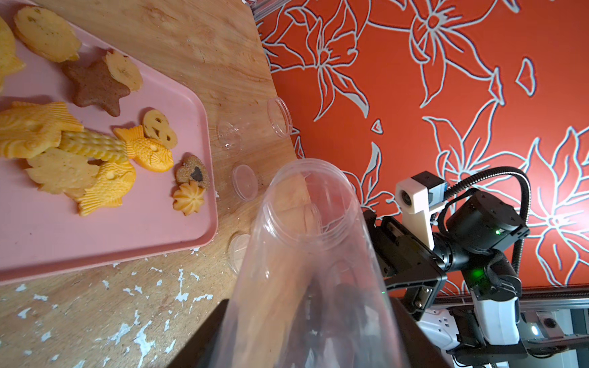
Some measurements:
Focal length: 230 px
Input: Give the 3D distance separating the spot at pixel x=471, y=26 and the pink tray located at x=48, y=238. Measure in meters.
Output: 0.850 m
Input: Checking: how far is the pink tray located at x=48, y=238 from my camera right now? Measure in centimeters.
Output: 19.1 cm
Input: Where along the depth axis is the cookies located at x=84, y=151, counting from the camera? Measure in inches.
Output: 8.2 in
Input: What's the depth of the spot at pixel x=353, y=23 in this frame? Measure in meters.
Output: 0.646 m
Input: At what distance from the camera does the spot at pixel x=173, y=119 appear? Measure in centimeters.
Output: 32.6 cm
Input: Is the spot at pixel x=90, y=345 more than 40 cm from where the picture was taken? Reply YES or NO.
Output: NO
